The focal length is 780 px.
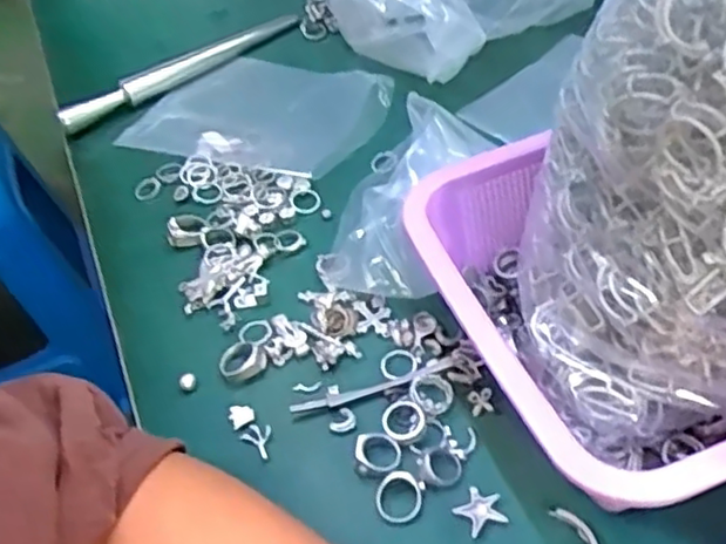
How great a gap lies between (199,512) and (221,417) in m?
0.104

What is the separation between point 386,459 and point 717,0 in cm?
26.4

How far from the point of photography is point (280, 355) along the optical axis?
0.460m

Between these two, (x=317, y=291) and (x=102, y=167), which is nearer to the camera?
(x=317, y=291)

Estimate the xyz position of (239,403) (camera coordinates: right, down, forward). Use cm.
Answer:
(-7.0, 7.5, 44.2)

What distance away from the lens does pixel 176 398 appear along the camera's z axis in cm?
44.9

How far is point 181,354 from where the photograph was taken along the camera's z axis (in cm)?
46.7

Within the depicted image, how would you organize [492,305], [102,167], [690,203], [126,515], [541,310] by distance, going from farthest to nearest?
[102,167]
[492,305]
[541,310]
[126,515]
[690,203]

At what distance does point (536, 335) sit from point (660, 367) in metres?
0.057

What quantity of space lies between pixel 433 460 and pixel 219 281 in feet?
0.594

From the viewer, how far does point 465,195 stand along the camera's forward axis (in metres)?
0.445

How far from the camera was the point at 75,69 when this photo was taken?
0.792 metres

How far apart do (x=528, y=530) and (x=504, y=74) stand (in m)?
0.372

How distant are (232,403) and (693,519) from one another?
0.248 meters

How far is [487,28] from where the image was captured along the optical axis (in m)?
0.593

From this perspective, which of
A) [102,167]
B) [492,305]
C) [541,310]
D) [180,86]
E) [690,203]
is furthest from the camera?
[180,86]

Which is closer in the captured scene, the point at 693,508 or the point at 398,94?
the point at 693,508

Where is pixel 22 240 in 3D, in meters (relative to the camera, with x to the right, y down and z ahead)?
(-0.463, -0.042, 1.057)

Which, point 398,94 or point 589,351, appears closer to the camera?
point 589,351

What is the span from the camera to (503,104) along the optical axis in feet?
2.068

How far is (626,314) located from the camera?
0.318m

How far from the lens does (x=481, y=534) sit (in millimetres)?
378

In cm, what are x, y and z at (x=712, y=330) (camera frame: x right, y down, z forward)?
(13.9, 2.3, 30.9)
